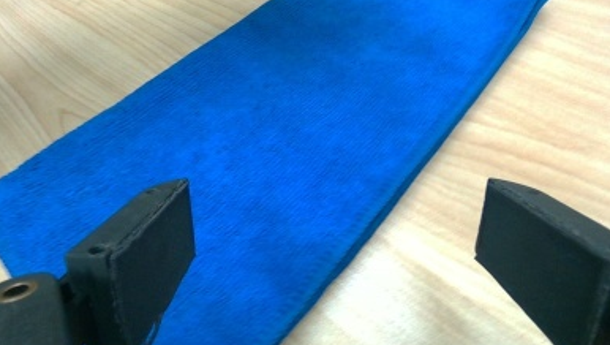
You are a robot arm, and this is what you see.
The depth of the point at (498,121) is 0.167 meters.
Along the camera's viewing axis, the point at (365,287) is 0.130 meters out.
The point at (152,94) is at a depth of 0.190 meters.
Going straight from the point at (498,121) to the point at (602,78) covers 0.065 meters.
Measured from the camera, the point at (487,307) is 0.121 meters away.
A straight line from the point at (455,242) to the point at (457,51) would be 0.116 meters long.
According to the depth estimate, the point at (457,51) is 0.194 meters from the camera.
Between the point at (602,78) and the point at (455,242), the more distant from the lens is the point at (602,78).
